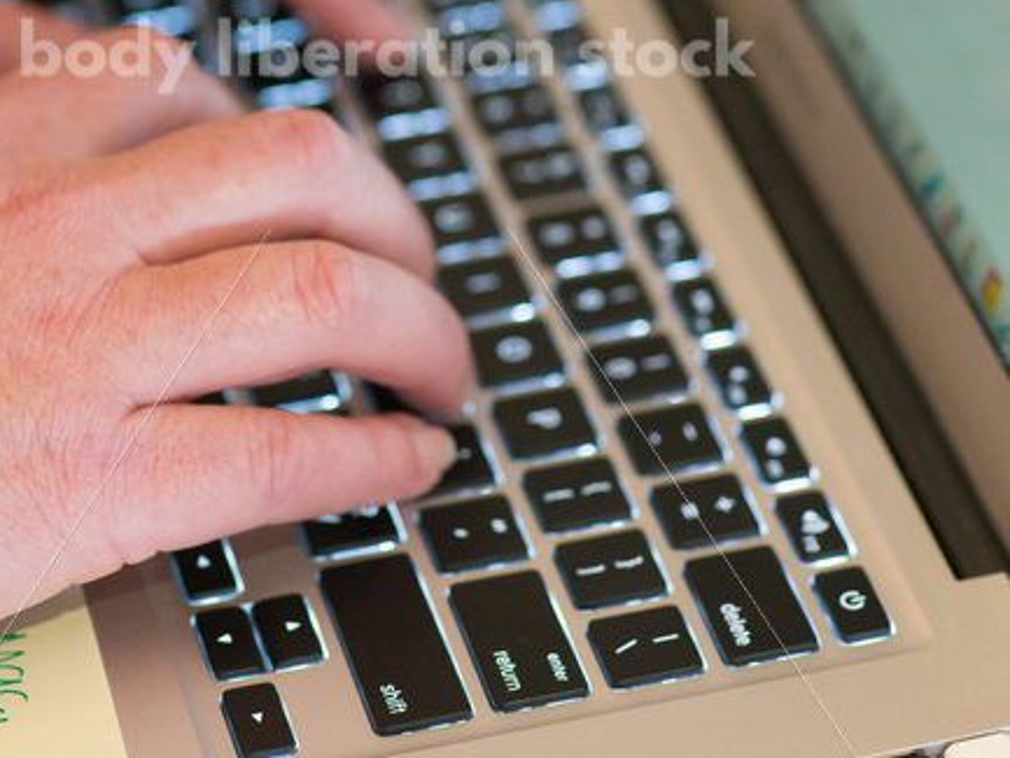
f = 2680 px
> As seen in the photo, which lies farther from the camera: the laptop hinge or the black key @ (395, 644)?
the laptop hinge
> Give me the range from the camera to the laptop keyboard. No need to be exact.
around 493 mm
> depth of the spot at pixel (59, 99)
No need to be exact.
around 480 mm
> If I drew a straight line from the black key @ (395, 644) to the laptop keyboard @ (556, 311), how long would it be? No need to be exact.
around 77 mm
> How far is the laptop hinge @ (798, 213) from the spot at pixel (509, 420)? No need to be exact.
around 78 mm
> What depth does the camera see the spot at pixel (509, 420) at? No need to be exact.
around 474 mm
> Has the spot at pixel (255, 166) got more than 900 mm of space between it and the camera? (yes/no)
no
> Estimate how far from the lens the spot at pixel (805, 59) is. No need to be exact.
around 521 mm
